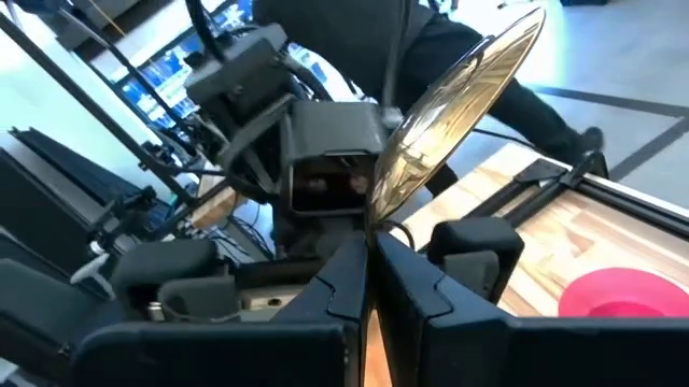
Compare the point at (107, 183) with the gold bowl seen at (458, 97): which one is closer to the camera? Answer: The gold bowl seen at (458, 97).
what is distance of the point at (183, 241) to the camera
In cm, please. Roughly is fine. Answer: Roughly 15 cm.
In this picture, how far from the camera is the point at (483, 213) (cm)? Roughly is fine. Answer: Roughly 61 cm.
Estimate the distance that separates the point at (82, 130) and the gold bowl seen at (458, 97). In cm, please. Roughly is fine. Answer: Roughly 439 cm.
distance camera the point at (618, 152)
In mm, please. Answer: Roughly 1589 mm.
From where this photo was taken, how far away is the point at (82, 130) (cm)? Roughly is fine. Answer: Roughly 353 cm.
